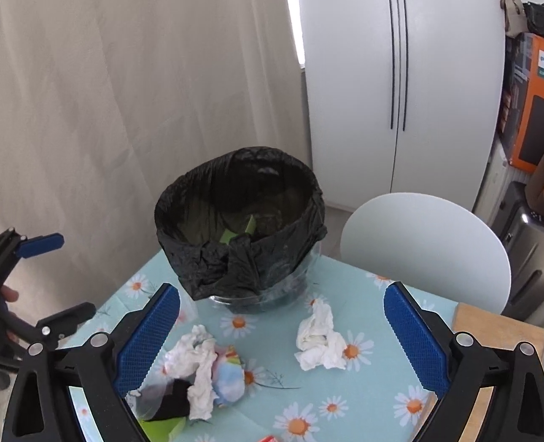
The point at (421, 170) is at a depth of 1174 mm.
The point at (320, 52) is at a depth of 1088 mm.
The point at (291, 273) is at a depth of 335 mm.
The point at (187, 241) is at a depth of 422 mm.
The point at (408, 179) is at a depth of 1250 mm.
